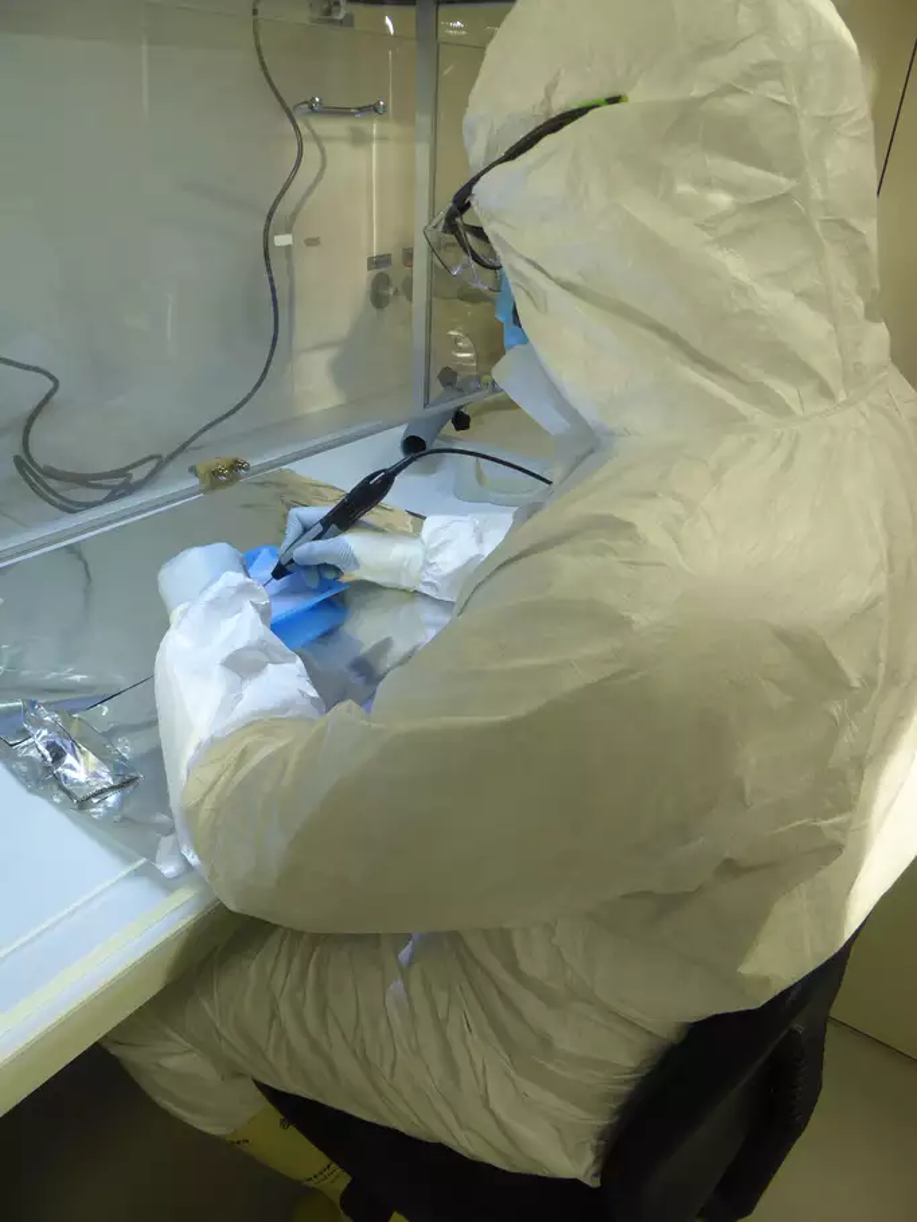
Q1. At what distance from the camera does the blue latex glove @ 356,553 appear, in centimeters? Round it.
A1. About 126 cm

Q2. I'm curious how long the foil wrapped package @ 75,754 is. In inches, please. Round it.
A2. About 4 in

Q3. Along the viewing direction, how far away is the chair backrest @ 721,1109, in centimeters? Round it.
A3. About 94 cm

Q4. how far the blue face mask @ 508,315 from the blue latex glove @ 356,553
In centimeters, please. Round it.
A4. About 31 cm

